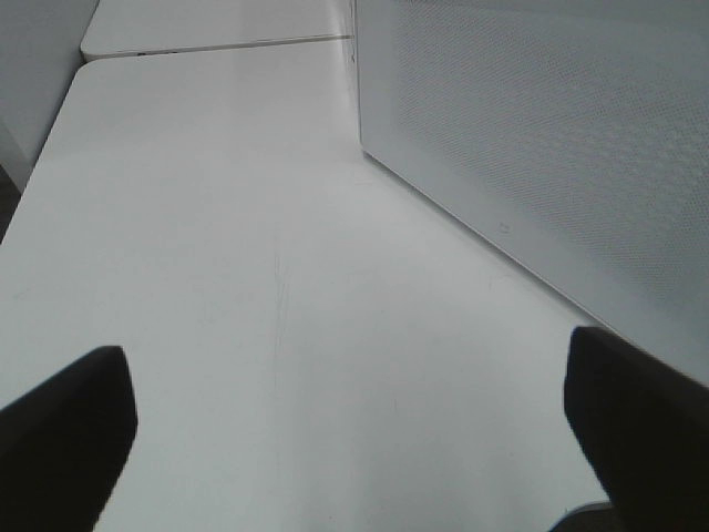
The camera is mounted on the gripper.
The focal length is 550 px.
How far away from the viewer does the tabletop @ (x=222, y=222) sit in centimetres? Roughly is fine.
50
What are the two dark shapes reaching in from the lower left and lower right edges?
Probably the gripper's fingers
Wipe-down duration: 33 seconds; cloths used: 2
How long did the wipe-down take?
The wipe-down took 33 seconds.
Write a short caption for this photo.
Bare white surface beside a dotted panel
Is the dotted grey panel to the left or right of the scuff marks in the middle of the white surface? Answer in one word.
Right
